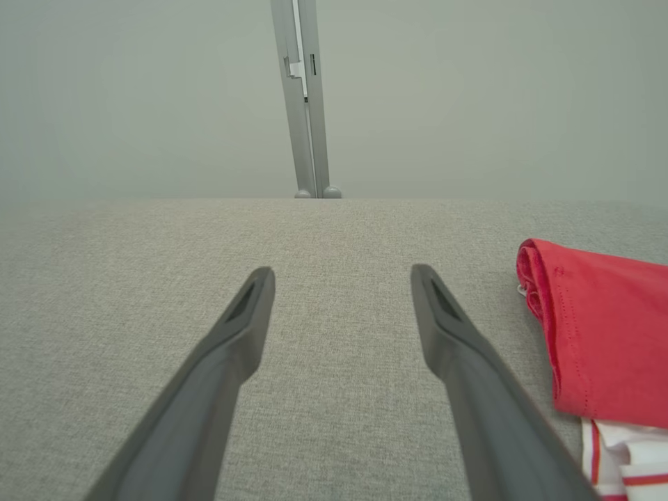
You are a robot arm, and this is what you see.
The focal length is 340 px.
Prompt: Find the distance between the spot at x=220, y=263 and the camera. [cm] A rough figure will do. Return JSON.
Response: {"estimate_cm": 31}

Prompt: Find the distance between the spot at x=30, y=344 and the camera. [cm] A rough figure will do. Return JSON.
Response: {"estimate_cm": 25}

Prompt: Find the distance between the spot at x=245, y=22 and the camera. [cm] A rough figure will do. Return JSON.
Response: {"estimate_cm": 60}

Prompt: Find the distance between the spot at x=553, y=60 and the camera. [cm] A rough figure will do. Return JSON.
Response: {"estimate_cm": 57}

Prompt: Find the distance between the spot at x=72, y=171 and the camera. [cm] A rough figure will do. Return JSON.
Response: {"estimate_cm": 83}

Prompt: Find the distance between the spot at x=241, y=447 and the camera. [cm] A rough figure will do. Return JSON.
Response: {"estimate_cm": 18}

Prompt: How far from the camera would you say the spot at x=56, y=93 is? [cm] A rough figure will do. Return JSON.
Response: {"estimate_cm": 72}

